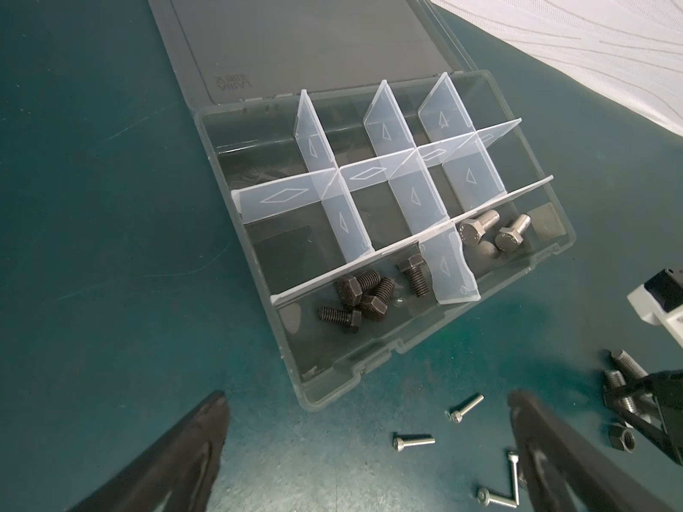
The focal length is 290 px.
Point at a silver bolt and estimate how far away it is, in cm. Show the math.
Position in the image: (456, 414)
Edge pixels: (452, 420), (479, 393)
Apparent size = sqrt((479 - 452)**2 + (420 - 393)**2) = 38 px
Actual size ~ 3.4 cm
Depth = focal length * actual size / apparent size = 290 * 3.4 / 38 = 25.9 cm
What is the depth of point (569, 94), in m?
0.439
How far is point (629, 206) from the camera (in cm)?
41.5
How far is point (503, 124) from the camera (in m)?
0.280
